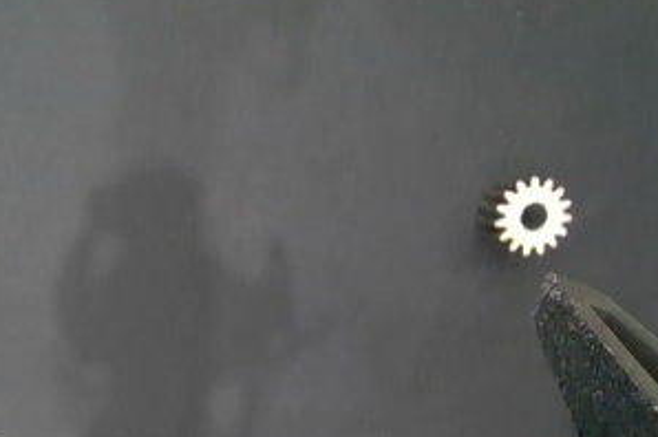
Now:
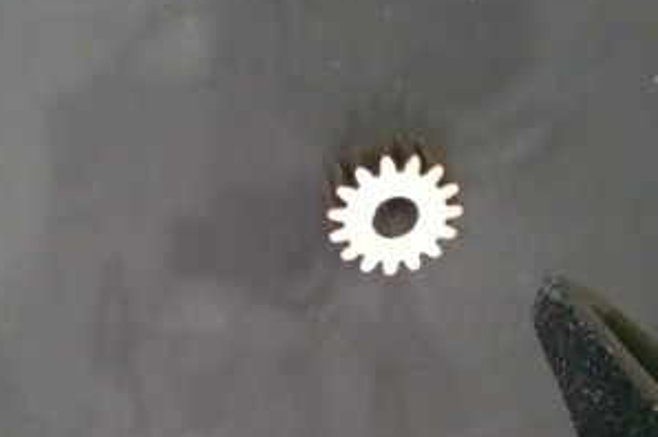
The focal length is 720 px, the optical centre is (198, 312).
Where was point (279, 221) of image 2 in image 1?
[449, 226]
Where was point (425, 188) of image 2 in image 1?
[553, 200]
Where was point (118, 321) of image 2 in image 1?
[328, 283]
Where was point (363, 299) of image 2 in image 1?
[490, 291]
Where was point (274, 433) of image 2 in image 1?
[411, 397]
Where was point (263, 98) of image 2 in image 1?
[457, 145]
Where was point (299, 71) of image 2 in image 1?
[479, 133]
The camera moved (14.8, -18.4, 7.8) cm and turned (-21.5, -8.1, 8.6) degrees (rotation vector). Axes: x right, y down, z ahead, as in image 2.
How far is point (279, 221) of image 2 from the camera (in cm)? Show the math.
Same point in image 1: (449, 226)
Lens distortion: small
With the camera's turn undone = (449, 226) rotated by (21.5, 8.1, -8.6) degrees = (575, -149)
Disparity in y = -149 - 221 = -370 px
Pixels from centre = -149 - 312 = -461 px
Depth = (focal length × move down - pixels from centre × move ahead) / disparity = (720 × (-18.4) - (-461) × 7.8) / (-370) = (-13248 - (-3595.8)) / (-370) = -9652.2 / (-370) = 26.1 cm
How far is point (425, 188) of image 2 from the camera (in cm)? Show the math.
Same point in image 1: (553, 200)
Lens distortion: small
With the camera's turn undone = (553, 200) rotated by (21.5, 8.1, -8.6) degrees = (717, -217)
Disparity in y = -217 - 188 = -405 px
Pixels from centre = -217 - 312 = -529 px
Depth = (focal length × move down - pixels from centre × move ahead) / disparity = (720 × (-18.4) - (-529) × 7.8) / (-405) = (-13248 - (-4126.2)) / (-405) = -9121.8 / (-405) = 22.5 cm
